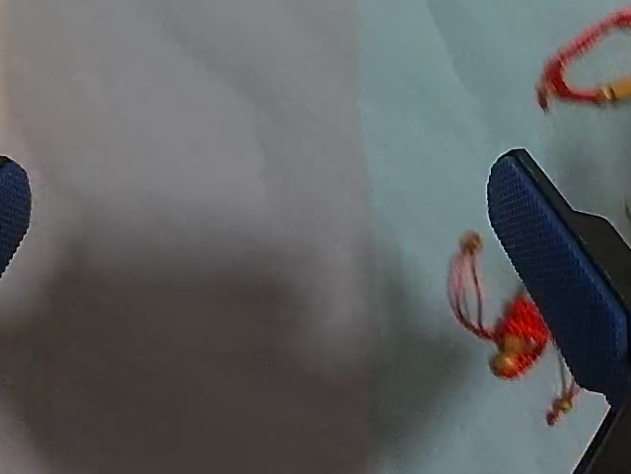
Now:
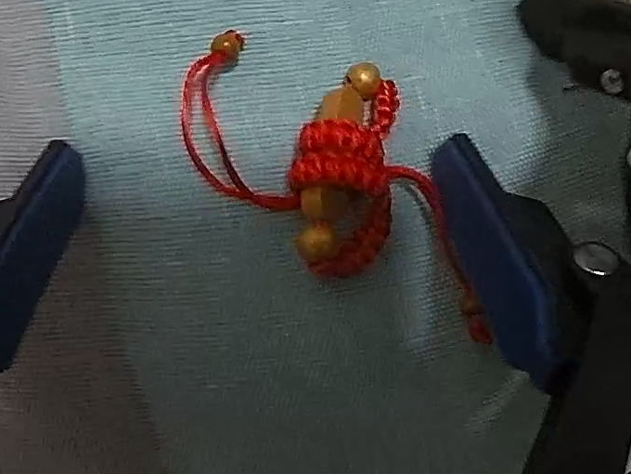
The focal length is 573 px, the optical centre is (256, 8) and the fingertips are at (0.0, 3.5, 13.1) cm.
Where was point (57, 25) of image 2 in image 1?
[373, 208]
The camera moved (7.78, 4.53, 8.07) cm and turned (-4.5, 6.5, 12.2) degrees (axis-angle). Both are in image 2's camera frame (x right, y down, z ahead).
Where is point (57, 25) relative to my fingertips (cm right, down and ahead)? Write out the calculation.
In image 1: (373, 208)
Lens distortion: too large to triangulate
Depth ≈ 12.3 cm
Right of the camera ≈ -4.5 cm
Down from the camera ≈ 0.4 cm
Offset = (right, down, depth) - fingertips = (-4.5, 0.4, 12.3) - (0.0, 3.5, 13.1) = (-4.5, -3.1, -0.8) cm
Between the fingers? no
